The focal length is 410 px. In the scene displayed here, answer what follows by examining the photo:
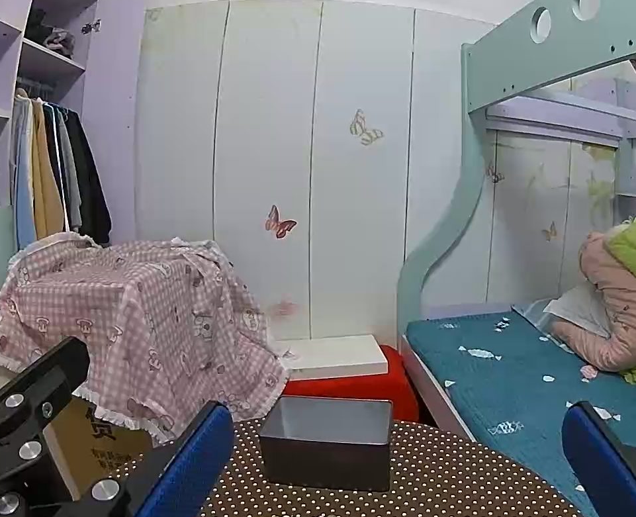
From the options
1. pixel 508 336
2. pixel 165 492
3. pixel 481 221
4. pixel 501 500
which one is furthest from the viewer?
pixel 481 221

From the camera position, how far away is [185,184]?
63.41 inches

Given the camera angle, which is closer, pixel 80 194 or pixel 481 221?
pixel 80 194

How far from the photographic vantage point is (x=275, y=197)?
1640 millimetres

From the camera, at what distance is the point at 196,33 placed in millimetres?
1501

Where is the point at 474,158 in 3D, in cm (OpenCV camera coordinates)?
(64.9, -43.6, 161.0)

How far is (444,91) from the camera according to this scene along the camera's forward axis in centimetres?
158.2

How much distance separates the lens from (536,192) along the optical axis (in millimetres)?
1661

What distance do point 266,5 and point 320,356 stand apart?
1.468m

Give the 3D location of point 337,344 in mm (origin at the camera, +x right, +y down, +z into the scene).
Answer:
(77, 351, 1653)

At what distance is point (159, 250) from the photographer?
1.304 metres

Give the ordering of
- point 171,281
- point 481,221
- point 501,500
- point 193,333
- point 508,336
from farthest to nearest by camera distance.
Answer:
point 481,221
point 508,336
point 193,333
point 171,281
point 501,500

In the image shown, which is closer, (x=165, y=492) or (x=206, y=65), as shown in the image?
(x=165, y=492)

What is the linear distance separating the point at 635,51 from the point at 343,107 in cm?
114.9

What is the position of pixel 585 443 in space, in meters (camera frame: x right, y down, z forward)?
(0.066, 0.047, 0.080)

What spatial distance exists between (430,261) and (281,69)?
3.346ft

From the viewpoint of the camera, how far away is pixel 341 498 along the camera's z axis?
386mm

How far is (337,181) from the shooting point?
163.7 centimetres

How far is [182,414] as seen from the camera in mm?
1034

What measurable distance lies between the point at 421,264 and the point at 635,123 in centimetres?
133.4

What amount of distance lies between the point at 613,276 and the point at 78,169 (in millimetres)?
1971

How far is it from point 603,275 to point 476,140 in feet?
2.531
